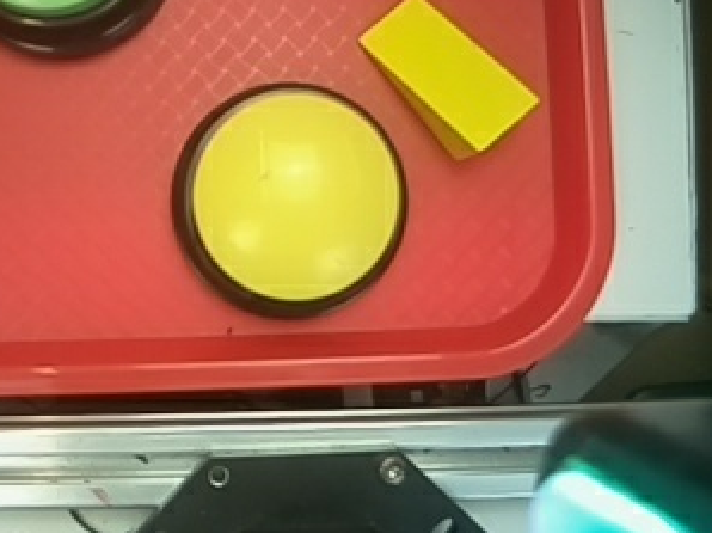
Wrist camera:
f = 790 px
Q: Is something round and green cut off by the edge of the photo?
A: Yes, a round green object with a dark rim is cut off at the top left.
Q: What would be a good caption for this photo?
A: Colorful buttons and a yellow block on a red tray, seen from above.
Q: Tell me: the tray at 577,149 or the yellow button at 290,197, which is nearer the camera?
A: yellow button
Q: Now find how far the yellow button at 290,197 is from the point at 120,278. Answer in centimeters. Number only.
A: 8
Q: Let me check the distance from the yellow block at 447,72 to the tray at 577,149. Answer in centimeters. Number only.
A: 6
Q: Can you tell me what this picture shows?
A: A red plastic tray holds a round yellow button with a dark rim, a yellow block and part of a green button, with a metal rail and black machine parts below it.
